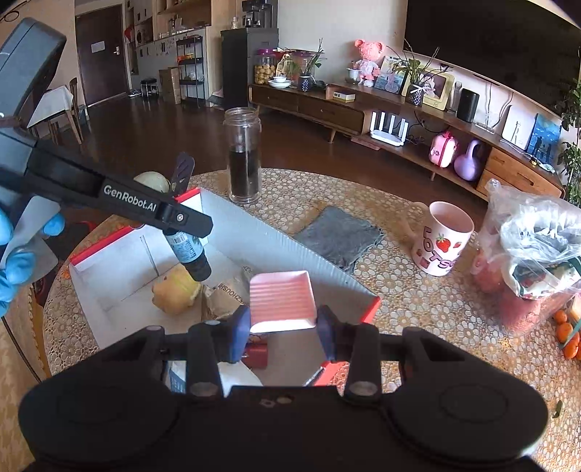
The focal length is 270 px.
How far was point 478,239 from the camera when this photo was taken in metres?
0.34

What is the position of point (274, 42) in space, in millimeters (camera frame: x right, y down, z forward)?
(-100, -1913, 1981)

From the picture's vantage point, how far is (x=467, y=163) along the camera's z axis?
1.26 m

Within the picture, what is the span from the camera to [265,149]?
1.85 metres

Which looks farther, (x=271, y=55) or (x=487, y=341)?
(x=271, y=55)

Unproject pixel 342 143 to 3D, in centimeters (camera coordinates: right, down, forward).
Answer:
(43.8, -80.6, 193.9)

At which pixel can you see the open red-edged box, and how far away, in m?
(320, 271), 0.272 m

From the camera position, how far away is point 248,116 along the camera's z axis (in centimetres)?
40.2

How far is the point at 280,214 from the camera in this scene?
493 millimetres

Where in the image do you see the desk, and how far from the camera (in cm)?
[417,301], 35.7 cm

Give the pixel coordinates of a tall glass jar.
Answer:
(244, 159)

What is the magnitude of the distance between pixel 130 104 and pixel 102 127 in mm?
1076

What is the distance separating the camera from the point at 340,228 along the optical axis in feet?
1.48

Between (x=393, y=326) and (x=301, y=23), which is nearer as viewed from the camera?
(x=393, y=326)

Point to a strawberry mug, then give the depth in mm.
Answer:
(442, 243), 350 mm

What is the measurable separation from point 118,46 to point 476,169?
5.59 m

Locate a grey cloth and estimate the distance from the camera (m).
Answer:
(339, 238), 0.435 m

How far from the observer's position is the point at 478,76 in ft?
3.67

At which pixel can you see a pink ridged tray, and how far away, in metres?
[281,299], 0.156 metres

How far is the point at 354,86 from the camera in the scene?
1.61m

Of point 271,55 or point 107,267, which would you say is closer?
point 107,267

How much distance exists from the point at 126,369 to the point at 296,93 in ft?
7.06

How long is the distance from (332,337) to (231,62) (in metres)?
2.72
